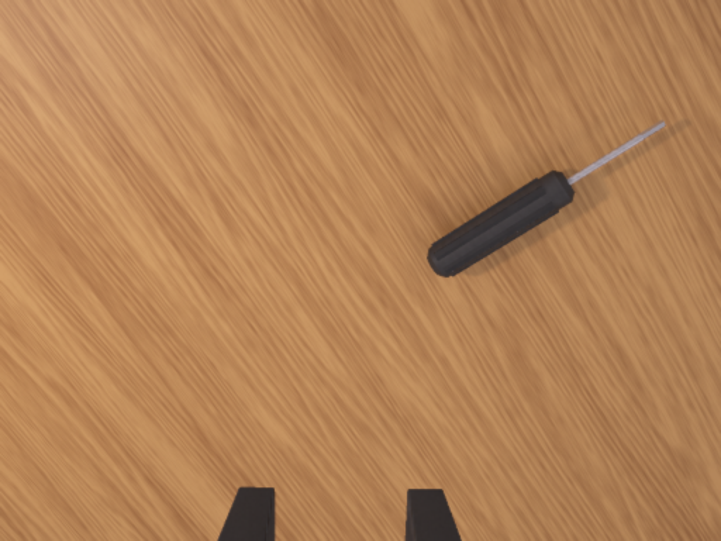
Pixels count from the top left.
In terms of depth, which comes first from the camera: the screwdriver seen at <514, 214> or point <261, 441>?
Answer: screwdriver seen at <514, 214>
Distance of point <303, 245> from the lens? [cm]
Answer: 33.5
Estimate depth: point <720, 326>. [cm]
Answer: 32.1
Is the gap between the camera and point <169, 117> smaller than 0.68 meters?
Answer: Yes.
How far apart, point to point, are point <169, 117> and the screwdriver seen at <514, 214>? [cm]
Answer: 16.4
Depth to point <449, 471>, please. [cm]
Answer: 37.0
